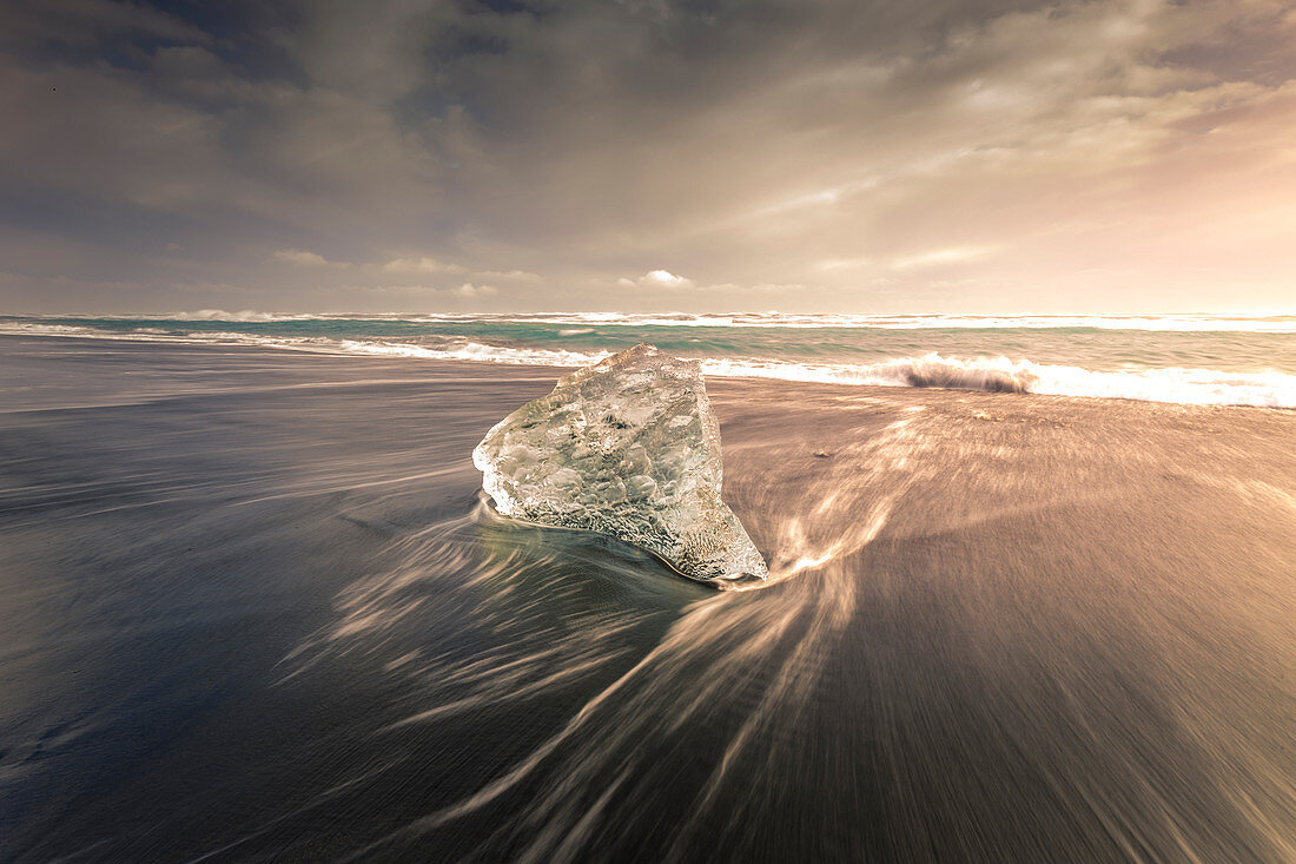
> distance camera the translucent ice chunk
Report lengths in metres. A rough figure will do. Number only.
1.4
